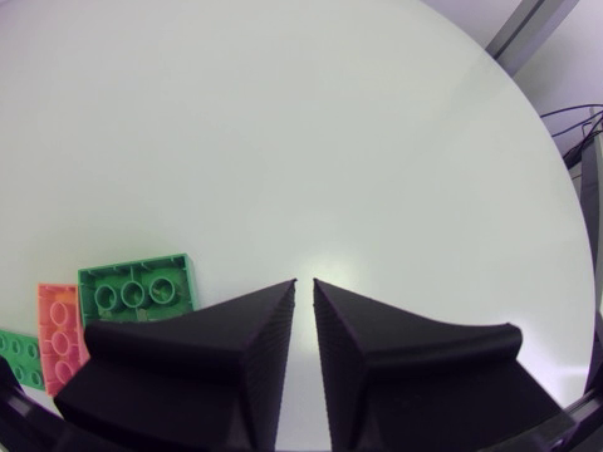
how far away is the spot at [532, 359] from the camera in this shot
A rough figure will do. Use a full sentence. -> From where the picture was taken, the spot at [532, 359] is about 17 cm away.
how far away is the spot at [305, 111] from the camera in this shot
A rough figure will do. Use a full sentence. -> From where the picture was taken, the spot at [305, 111] is about 20 cm away.
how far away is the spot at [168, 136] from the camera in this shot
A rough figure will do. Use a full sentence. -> From where the picture was taken, the spot at [168, 136] is about 17 cm away.
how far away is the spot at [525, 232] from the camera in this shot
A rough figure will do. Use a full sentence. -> From where the picture was taken, the spot at [525, 232] is about 21 cm away.
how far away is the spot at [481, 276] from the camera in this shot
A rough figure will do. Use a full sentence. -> From where the picture was taken, the spot at [481, 276] is about 18 cm away.
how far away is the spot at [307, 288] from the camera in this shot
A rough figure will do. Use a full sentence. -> From where the picture was taken, the spot at [307, 288] is about 16 cm away.
